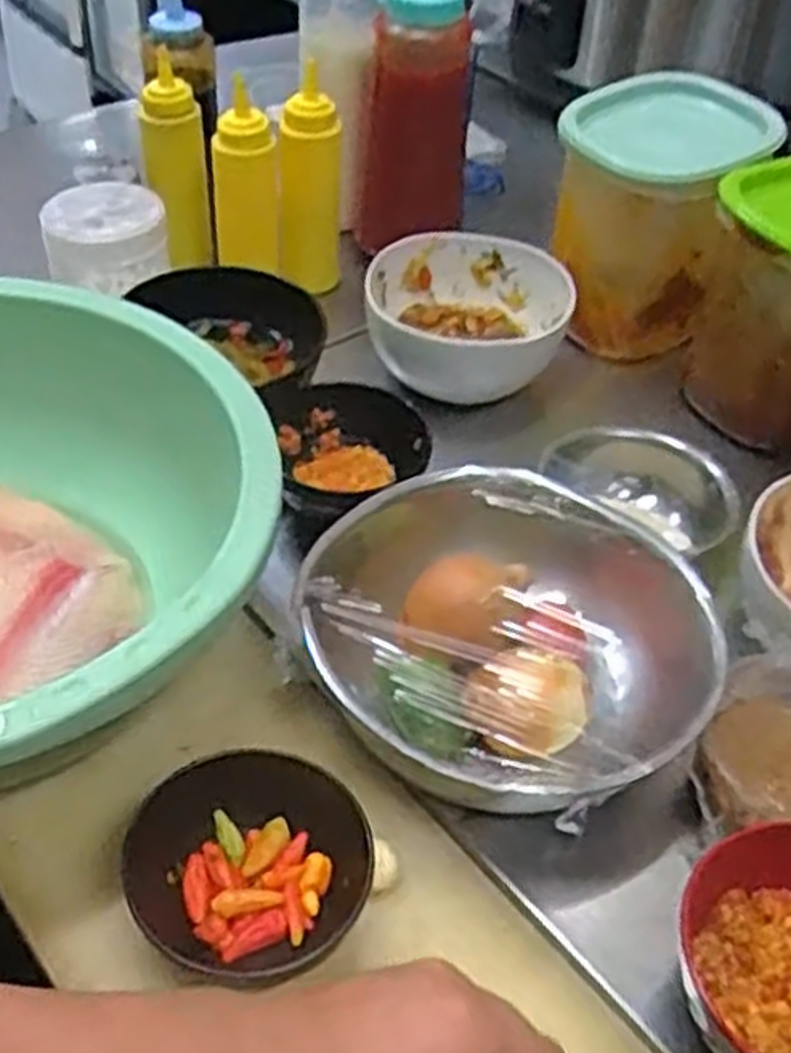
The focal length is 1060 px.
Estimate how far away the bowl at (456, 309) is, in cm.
80.4
